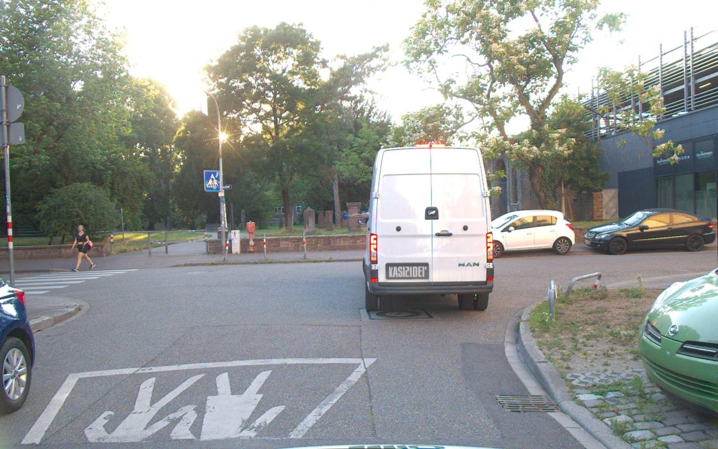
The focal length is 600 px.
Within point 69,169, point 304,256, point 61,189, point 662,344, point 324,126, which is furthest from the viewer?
point 324,126

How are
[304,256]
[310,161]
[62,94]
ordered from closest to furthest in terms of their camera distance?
[304,256], [62,94], [310,161]

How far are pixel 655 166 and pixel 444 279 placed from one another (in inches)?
1139

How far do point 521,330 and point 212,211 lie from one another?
6086cm

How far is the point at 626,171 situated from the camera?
37024 millimetres

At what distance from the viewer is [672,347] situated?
455cm

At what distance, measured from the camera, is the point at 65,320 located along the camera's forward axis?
403 inches

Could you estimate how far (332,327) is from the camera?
8.62 m

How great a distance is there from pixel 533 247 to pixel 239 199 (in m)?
50.6

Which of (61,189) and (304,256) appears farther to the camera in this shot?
(61,189)

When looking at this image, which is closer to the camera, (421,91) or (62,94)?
(421,91)

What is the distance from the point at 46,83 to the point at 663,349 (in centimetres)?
2999

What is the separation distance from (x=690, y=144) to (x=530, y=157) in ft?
42.8

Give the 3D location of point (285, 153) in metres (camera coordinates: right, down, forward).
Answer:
(-5.26, -4.21, 39.89)

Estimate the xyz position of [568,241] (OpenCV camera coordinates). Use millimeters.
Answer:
(7335, 718, 21780)

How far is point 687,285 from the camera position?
512 cm

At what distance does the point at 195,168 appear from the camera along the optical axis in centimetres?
6522

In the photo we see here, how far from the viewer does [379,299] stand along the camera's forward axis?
33.8 feet

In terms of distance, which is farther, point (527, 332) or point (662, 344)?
point (527, 332)

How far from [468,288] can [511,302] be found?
2348mm

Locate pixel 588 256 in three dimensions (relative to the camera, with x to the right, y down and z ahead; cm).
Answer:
(738, 110, 1997)

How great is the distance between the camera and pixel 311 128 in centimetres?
4161

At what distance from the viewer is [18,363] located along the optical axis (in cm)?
519
